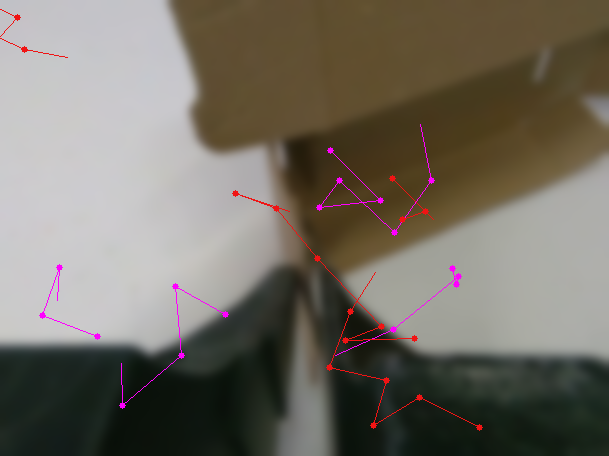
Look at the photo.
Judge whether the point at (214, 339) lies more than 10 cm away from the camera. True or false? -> False.
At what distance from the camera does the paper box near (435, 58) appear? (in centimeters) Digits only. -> 15.0
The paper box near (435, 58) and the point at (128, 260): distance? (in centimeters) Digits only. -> 17.1
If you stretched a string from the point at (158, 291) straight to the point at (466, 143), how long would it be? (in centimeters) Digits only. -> 19.9
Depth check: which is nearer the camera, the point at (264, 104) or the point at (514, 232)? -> point at (264, 104)
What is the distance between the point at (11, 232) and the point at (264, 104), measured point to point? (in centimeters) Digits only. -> 17.6
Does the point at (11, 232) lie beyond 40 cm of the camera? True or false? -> False.
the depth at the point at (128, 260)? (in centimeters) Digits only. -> 22.0
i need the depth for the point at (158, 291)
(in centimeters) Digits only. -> 21.2
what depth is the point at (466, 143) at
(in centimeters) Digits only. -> 26.5
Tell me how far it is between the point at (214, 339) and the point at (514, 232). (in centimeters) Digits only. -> 21.8
